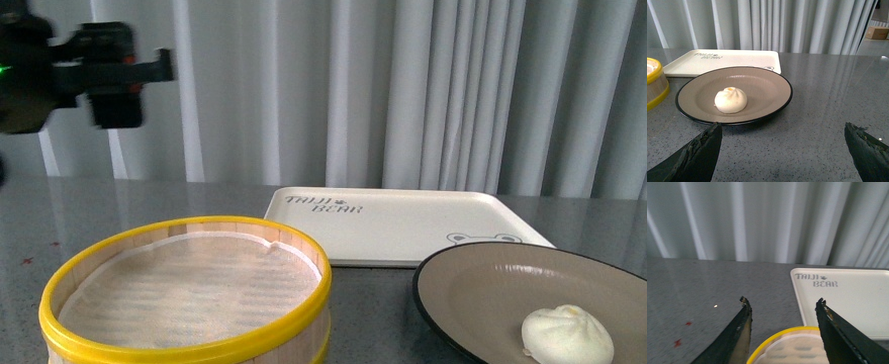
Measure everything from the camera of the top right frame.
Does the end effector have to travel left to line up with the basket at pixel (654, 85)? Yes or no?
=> yes
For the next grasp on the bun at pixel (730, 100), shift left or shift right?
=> left
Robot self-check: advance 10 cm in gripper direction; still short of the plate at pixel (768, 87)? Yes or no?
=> yes
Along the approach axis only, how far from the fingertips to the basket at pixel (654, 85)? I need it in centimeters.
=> 21.1 cm
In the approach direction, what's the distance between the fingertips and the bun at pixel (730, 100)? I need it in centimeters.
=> 14.2 cm
